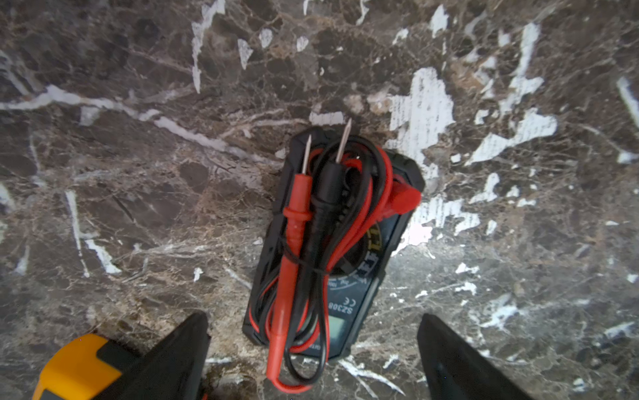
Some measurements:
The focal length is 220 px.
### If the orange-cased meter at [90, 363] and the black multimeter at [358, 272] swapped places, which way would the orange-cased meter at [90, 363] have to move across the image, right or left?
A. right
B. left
A.

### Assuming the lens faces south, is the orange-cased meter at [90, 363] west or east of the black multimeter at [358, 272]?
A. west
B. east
B.

